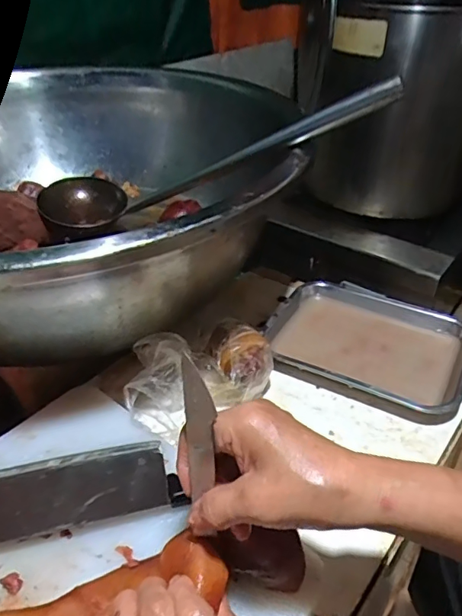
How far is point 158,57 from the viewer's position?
4.637 ft

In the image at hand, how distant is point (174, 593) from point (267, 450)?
105 millimetres

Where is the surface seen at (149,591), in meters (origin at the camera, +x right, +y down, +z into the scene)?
(-0.050, 0.174, 0.290)

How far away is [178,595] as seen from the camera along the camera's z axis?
28.0 centimetres

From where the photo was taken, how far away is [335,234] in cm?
133.1

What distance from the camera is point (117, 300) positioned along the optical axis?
17.81 inches

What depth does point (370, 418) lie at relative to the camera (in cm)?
51.7

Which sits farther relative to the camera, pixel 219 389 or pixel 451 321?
pixel 451 321

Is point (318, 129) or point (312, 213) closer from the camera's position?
point (318, 129)

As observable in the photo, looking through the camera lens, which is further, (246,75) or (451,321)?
(246,75)

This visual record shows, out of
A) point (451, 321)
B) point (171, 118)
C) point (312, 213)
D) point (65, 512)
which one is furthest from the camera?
point (312, 213)

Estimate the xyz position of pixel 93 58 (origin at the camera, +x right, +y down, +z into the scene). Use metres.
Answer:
(-0.355, -0.645, 1.256)

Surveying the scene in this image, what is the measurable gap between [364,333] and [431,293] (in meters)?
0.661

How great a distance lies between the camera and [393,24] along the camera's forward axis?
3.637 feet

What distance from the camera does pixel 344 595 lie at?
36.3cm

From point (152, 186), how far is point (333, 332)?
1.673ft

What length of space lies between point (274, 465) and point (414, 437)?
0.905 ft

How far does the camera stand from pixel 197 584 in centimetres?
29.6

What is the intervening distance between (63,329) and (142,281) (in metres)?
0.087

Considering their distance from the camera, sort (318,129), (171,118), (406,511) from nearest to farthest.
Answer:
1. (406,511)
2. (318,129)
3. (171,118)

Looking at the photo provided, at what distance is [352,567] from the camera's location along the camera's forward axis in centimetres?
36.6

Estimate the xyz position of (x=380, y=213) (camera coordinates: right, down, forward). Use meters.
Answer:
(0.415, -0.264, 1.341)

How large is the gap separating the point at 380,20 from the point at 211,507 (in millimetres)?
1155
